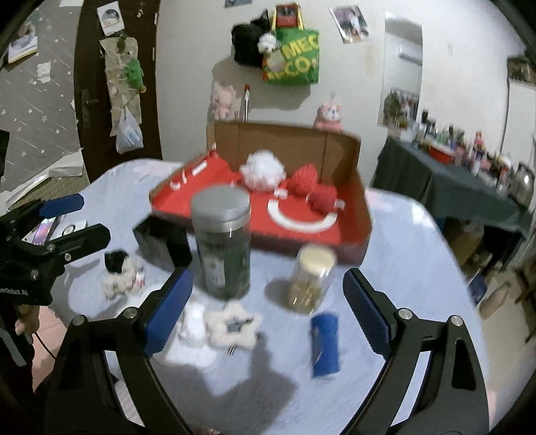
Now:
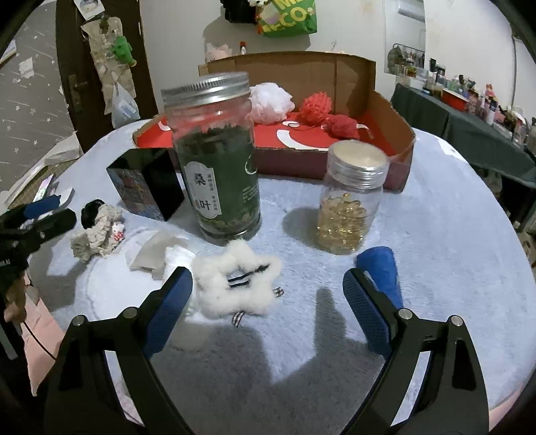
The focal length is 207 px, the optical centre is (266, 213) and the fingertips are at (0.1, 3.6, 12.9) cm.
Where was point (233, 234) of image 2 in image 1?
[231, 296]
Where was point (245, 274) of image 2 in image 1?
[238, 323]
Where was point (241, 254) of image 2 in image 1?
[236, 311]
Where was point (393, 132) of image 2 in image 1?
[360, 217]
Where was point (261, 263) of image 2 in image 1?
[249, 317]
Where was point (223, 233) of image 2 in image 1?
[224, 295]
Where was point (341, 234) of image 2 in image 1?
[303, 301]
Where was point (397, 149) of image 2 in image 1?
[360, 235]
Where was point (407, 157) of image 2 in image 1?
[364, 245]
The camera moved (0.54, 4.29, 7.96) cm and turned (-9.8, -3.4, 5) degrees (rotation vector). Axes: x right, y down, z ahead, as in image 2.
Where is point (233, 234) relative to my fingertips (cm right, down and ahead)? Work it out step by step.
In image 1: (231, 296)
Lens distortion: too large to triangulate
Depth by eye: about 16.3 cm
Right of the camera = (x - centre x) * depth / focal length = (233 - 266) * 16.3 / 207 = -2.6 cm
Down from the camera = (y - centre y) * depth / focal length = (234 - 213) * 16.3 / 207 = 1.7 cm
From the fingertips = (right, down, depth) - fingertips = (-2.6, 1.7, 16.3) - (0.1, 3.6, 12.9) = (-2.7, -1.9, 3.4) cm
Between the fingers? no
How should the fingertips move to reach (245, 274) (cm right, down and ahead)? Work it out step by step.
In image 1: (238, 323)
Lens distortion: too large to triangulate
Depth by eye: about 14.2 cm
Right of the camera = (x - centre x) * depth / focal length = (245 - 266) * 14.2 / 207 = -1.4 cm
Down from the camera = (y - centre y) * depth / focal length = (274 - 213) * 14.2 / 207 = 4.2 cm
From the fingertips = (right, down, depth) - fingertips = (-1.4, 4.2, 14.2) - (0.1, 3.6, 12.9) = (-1.5, 0.6, 1.3) cm
Between the fingers? maybe
